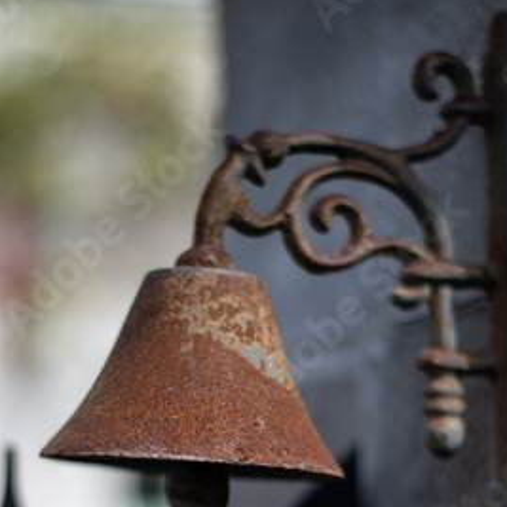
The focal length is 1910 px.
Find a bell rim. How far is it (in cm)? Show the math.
Location: (230, 468)
Opposite edges: (40, 456), (344, 475)
Apparent size = √((344 − 40)² + (475 − 456)²) = 305 px
Physical size ≈ 13.7 cm
Depth = focal length × physical size / apparent size = 1910 × 13.7 / 305 = 85.8 cm
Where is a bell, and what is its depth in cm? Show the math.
Location: (198, 384)
Opposite edges: (95, 384), (297, 392)
Apparent size = √((297 − 95)² + (392 − 384)²) = 202 px
Physical size ≈ 8.3 cm
Depth = focal length × physical size / apparent size = 1910 × 8.3 / 202 = 78.5 cm
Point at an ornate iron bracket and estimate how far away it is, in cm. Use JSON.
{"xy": [431, 219], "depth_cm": 84.4}
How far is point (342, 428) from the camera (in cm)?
106.8
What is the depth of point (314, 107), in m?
1.126
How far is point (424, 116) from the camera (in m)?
0.971
